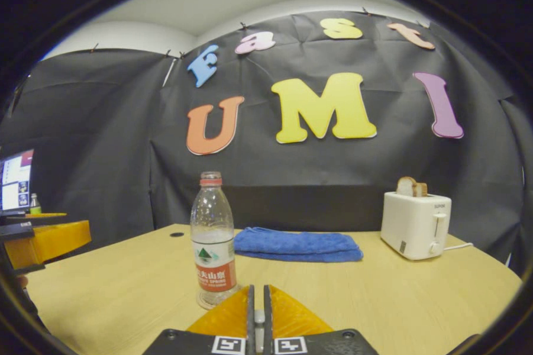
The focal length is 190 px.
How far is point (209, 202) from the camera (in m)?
0.247
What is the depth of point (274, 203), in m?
0.690
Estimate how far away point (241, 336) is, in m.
0.072
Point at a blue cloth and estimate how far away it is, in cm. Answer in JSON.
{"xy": [261, 243], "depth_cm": 50.4}
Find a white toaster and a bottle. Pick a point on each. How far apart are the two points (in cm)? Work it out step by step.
White toaster: pixel (416, 215), depth: about 31.2 cm
Bottle: pixel (210, 215), depth: about 24.4 cm
Offset across the image: about 40.7 cm
Depth offset = 31.2 - 24.4 = 6.8 cm
Distance = sqrt(offset across the image^2 + depth offset^2) = sqrt(40.7^2 + 6.8^2) = 41.3 cm
